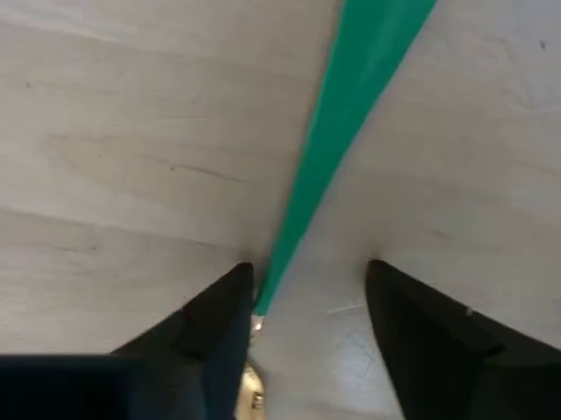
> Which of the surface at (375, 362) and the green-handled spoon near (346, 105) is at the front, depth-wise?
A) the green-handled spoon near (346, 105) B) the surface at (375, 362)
A)
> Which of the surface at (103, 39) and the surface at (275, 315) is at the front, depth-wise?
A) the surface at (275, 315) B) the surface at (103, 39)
B)
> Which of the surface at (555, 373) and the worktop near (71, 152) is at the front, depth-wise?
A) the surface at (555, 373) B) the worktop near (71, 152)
A)
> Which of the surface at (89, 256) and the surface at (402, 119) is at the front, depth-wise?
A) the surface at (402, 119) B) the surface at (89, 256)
A)
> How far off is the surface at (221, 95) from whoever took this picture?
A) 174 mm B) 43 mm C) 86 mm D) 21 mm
C)
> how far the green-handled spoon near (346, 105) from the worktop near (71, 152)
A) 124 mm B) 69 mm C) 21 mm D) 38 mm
B)
